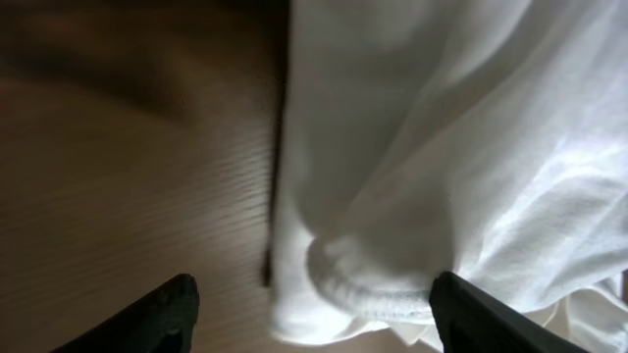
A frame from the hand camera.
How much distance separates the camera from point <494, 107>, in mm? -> 112
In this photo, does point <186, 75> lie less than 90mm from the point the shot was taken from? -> No
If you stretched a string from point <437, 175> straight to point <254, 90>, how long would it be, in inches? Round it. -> 3
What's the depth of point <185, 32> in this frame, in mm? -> 120
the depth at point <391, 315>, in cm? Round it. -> 11
